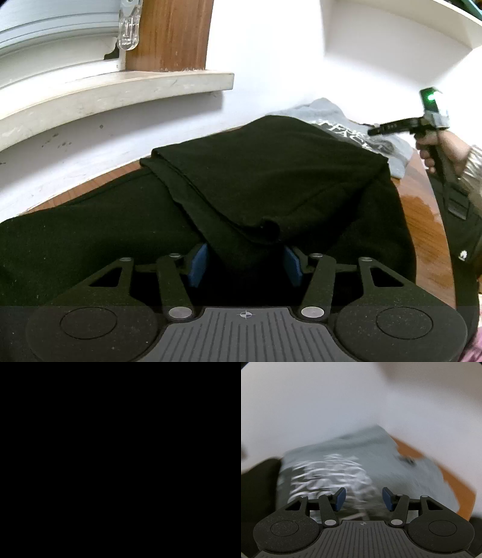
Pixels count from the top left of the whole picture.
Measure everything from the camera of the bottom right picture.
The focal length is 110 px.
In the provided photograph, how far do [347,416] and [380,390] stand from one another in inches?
6.00

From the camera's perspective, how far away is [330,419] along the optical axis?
315 millimetres

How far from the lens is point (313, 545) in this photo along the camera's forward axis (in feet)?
0.125

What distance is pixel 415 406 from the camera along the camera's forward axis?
0.268m

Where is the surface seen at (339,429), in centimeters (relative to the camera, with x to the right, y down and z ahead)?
(-8.0, -11.1, 34.6)

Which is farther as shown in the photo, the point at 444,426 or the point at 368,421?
the point at 368,421

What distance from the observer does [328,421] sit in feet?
1.037

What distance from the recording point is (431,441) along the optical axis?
0.271 meters

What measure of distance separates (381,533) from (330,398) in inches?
13.54

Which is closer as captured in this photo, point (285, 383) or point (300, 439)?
point (285, 383)

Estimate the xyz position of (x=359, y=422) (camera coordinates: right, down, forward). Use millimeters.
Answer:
(-17, -141, 369)

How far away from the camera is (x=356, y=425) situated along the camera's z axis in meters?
0.369

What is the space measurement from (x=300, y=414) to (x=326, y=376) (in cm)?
13.5

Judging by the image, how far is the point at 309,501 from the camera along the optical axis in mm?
79

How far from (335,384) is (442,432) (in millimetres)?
327

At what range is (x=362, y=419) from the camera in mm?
369
